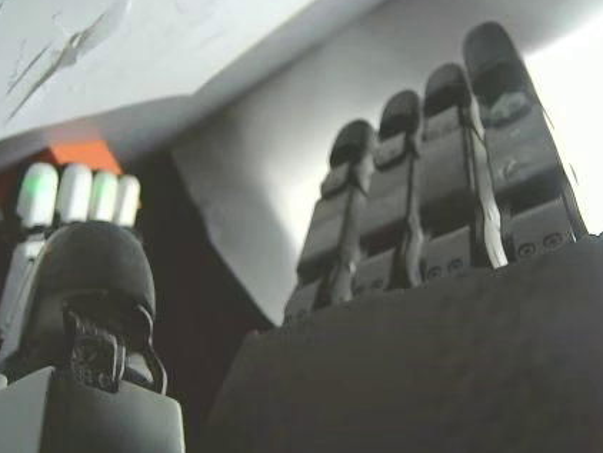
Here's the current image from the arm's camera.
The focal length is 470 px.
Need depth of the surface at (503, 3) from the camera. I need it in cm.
35.2 centimetres.
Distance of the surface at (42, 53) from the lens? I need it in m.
0.174 metres.
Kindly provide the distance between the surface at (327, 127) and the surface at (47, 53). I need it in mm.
328 millimetres.
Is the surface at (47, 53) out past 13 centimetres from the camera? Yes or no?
Yes.
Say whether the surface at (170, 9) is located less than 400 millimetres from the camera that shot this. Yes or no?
Yes.
